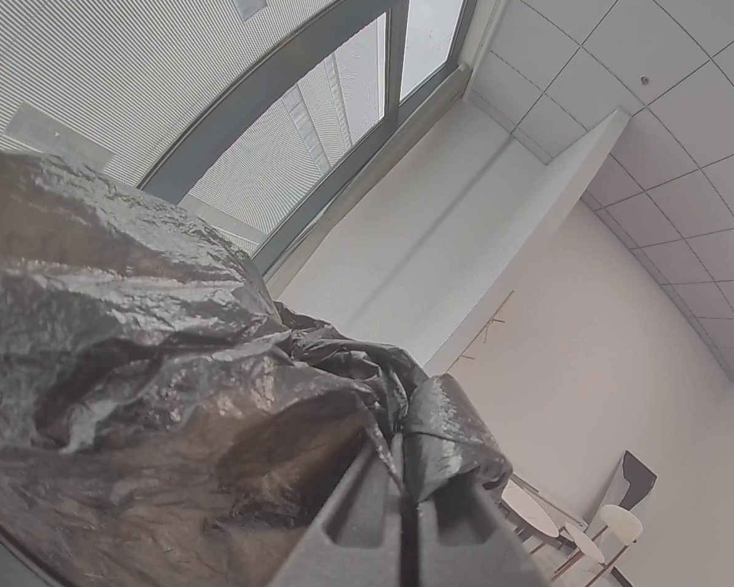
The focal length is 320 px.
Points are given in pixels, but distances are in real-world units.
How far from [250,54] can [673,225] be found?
3.178 metres

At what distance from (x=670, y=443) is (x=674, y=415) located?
0.354m

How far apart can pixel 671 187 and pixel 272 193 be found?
9.630 ft

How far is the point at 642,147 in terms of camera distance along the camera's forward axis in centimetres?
161.5

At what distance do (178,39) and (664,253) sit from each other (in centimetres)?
375.0

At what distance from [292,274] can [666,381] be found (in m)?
4.087

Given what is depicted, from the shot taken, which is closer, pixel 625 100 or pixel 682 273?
pixel 625 100

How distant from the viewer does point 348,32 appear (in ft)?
3.605

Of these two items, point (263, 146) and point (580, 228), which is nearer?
point (263, 146)

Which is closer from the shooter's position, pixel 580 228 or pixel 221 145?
pixel 221 145

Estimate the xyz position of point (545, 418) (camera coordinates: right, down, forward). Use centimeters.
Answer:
(164.4, 121.9, 266.2)

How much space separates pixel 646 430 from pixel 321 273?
3.843 meters

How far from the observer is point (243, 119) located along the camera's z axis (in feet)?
3.615

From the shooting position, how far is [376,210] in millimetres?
2841

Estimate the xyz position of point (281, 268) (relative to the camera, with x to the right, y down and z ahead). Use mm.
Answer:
(-714, -201, 2621)

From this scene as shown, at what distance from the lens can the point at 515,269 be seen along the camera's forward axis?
5.345ft

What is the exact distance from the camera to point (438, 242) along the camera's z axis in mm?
2829

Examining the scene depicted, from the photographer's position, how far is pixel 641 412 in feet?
8.597

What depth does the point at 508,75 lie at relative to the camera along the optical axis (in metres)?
2.056

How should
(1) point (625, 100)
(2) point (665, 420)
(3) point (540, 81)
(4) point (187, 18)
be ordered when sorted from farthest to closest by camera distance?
(2) point (665, 420) → (3) point (540, 81) → (1) point (625, 100) → (4) point (187, 18)

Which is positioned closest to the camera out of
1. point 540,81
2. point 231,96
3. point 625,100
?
point 231,96

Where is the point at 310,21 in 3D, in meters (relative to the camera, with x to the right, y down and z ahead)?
(-0.270, -1.141, 1.069)

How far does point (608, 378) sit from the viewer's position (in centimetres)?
264.7
